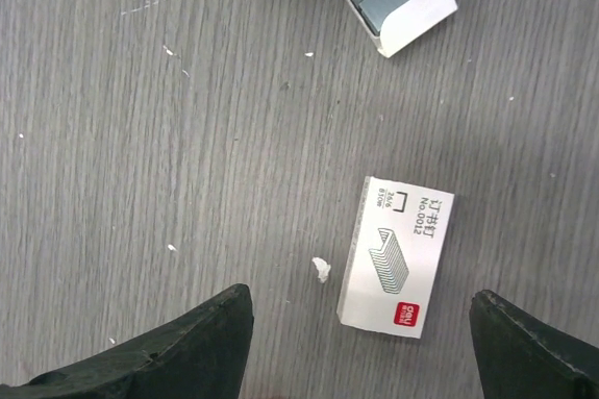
Q1. How about the closed white staple box, does it exceed 0.75 in across? Return a boolean.
A1. true

Q2. What is the real-world size of the closed white staple box at its longest, in inches? Tell me briefly.
A2. Around 2.1 in long.

